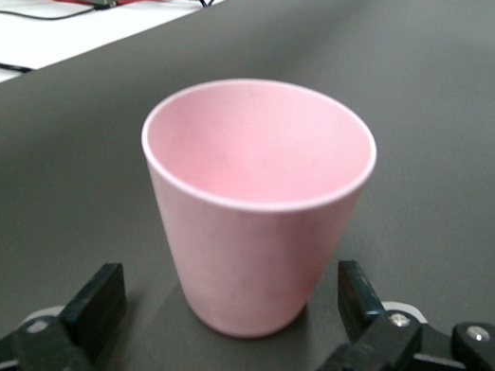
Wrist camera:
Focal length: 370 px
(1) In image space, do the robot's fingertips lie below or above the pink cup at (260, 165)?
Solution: Below.
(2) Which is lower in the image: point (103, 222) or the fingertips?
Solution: The fingertips.
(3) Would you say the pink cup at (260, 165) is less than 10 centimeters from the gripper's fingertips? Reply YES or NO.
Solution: YES.
